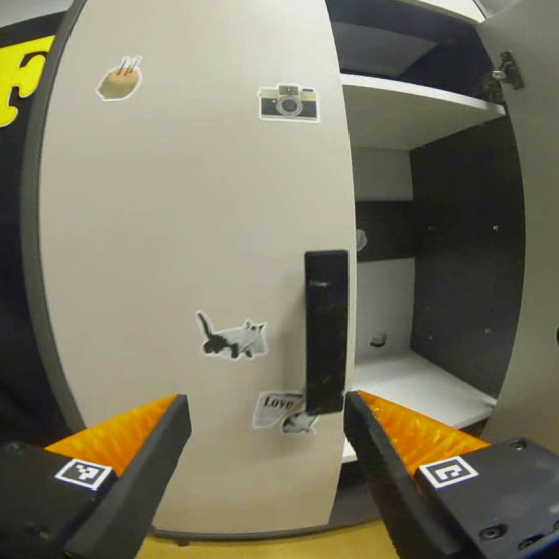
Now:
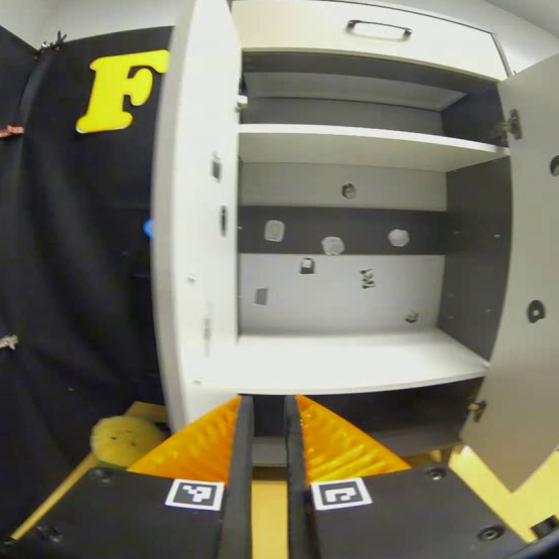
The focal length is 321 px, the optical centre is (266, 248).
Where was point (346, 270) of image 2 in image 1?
hidden
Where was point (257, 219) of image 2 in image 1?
hidden
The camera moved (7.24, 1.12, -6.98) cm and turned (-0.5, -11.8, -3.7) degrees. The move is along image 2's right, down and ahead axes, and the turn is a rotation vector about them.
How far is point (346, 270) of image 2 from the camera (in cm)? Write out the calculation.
Same point in image 1: hidden, so can't triangulate
Estimated depth ≈ 68.2 cm
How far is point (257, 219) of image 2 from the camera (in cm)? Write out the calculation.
Same point in image 1: hidden, so can't triangulate
Estimated depth ≈ 68.9 cm
